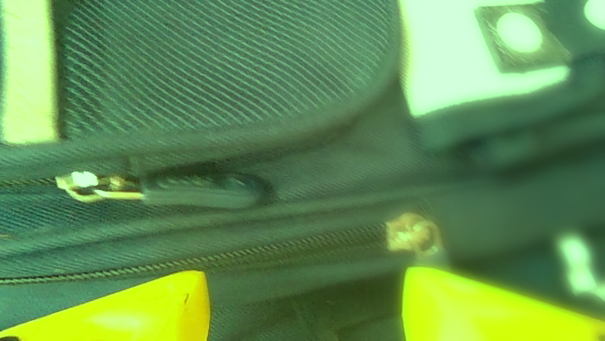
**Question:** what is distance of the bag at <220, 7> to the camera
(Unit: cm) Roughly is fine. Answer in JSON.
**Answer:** {"value_cm": 13}

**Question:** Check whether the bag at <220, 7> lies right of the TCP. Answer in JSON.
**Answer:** {"value": false}

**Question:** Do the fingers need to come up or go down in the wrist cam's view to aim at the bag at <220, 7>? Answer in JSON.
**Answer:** {"value": "up"}

